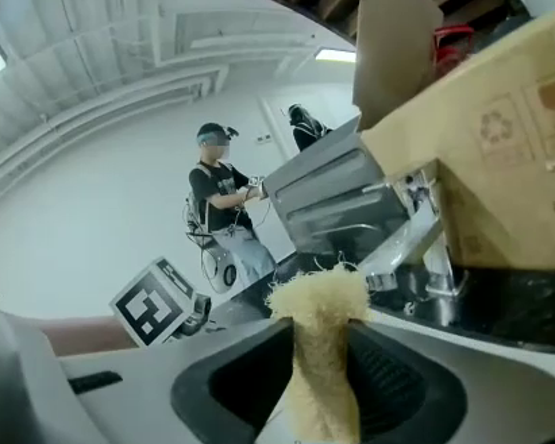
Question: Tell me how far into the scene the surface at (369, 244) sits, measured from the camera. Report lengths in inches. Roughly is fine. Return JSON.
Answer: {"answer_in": 21}

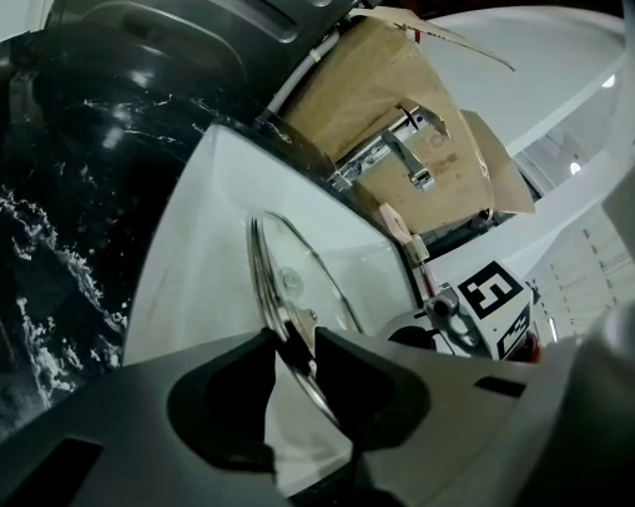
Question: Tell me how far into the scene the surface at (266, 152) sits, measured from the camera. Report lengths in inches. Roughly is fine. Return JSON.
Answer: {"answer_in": 8}

